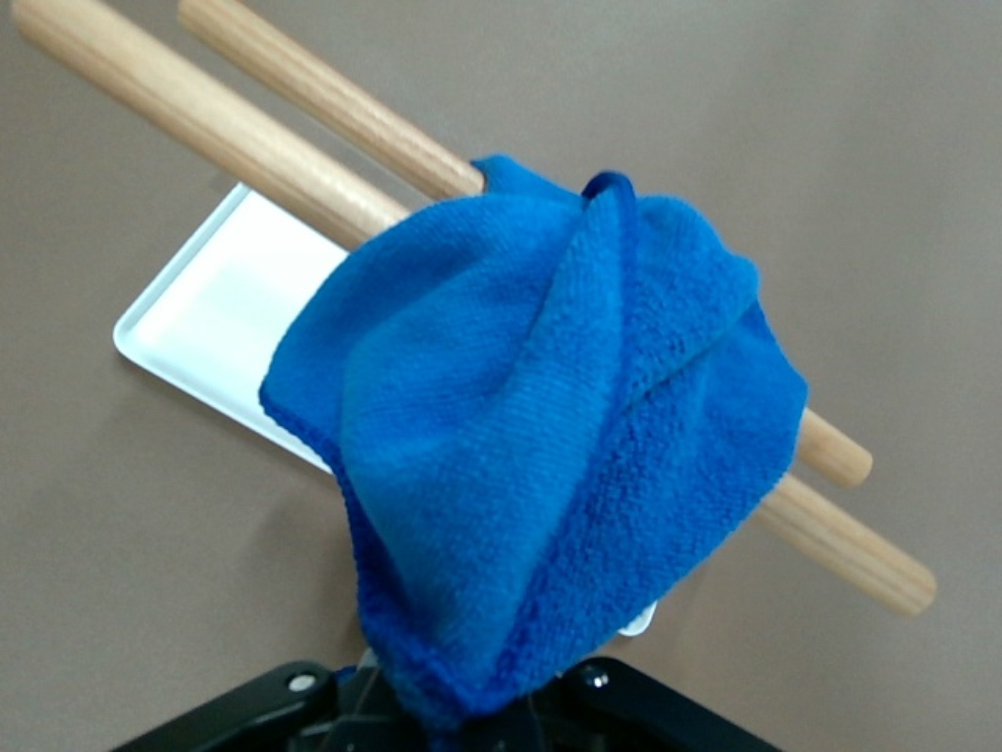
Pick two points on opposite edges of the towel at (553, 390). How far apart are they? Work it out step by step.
True size ≈ 10.2 cm
Opposite edges: (353, 539), (738, 255)
Size in pixels = √((738 - 353)² + (539 - 255)²) = 478 px
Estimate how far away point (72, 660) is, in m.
0.20
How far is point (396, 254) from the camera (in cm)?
11.6
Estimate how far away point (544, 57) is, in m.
0.33
